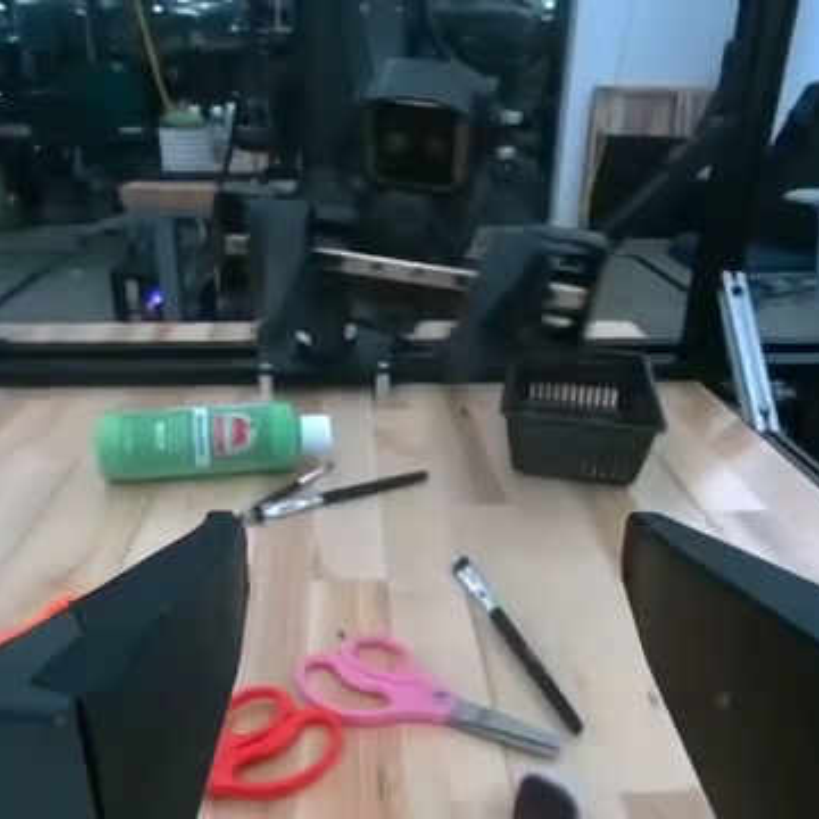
Query: What's the actual width across the green bottle, in centimeters? Just the number.
Result: 4.6
Query: What is the true length of the green bottle, not its size in pixels, in centimeters? Just the number.
Result: 16.2
Query: Taking depth into account, what's the distance between the green bottle located at (x=183, y=442) and the white cap located at (x=315, y=424), in centimeters? Just the number.
Result: 9.4
